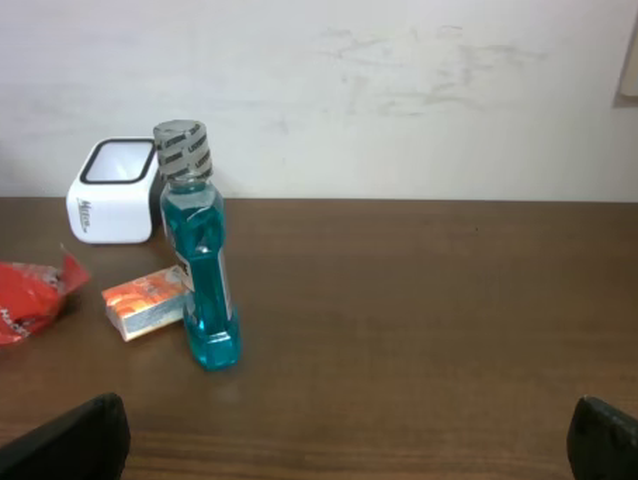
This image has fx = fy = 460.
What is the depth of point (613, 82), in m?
0.546
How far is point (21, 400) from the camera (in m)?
0.316
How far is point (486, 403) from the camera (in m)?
0.315
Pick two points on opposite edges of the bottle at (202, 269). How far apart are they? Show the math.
True size ≈ 17.7 cm
Endpoints: (178, 120), (219, 368)
Apparent size = √((219 - 178)² + (368 - 120)²) = 251 px
